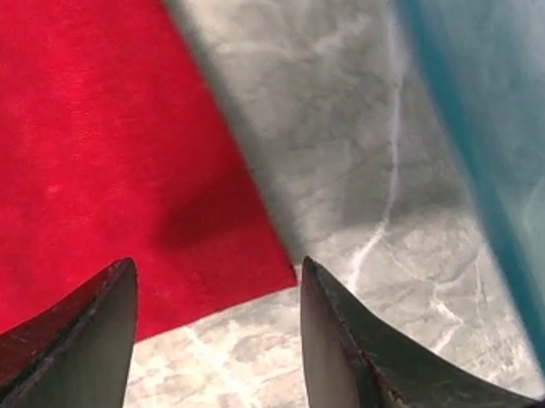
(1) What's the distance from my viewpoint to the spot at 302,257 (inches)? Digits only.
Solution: 6.7
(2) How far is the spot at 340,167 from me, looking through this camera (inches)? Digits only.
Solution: 6.1
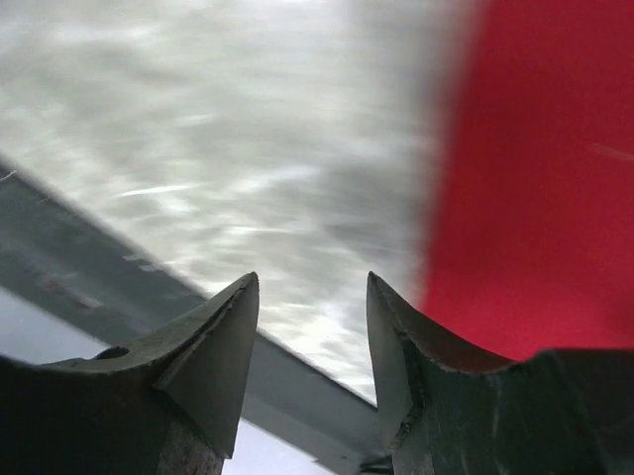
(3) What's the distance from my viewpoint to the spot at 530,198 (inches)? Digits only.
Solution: 5.9
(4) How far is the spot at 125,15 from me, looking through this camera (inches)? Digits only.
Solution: 5.3
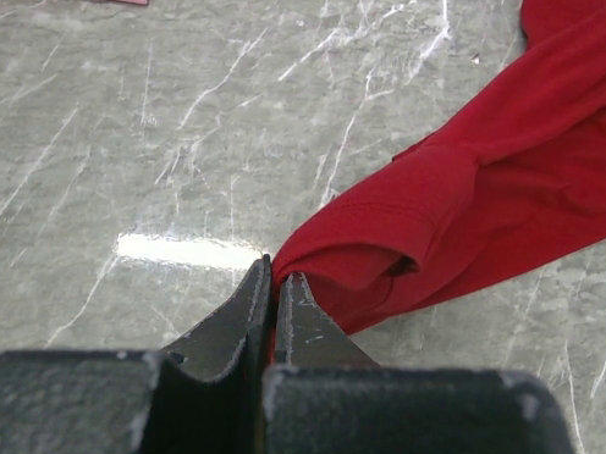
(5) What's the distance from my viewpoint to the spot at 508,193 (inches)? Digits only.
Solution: 15.6
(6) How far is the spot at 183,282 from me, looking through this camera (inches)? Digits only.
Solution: 15.7
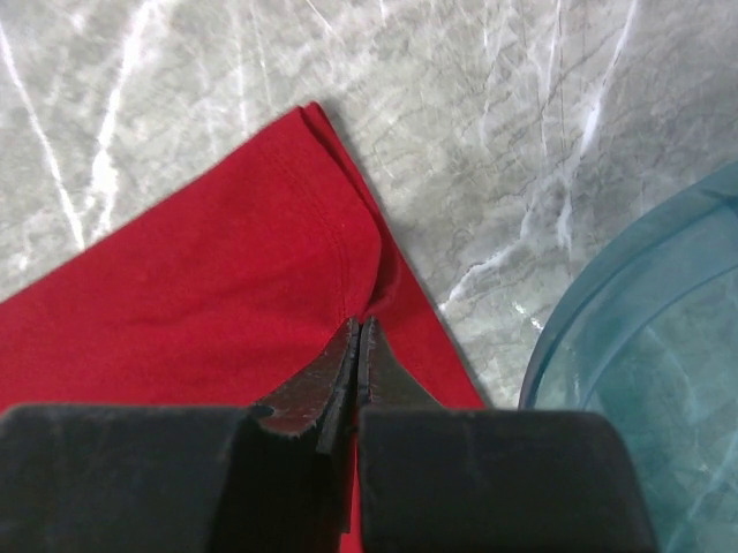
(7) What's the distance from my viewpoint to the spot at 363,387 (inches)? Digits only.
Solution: 3.5
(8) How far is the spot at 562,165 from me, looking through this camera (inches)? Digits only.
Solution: 7.3
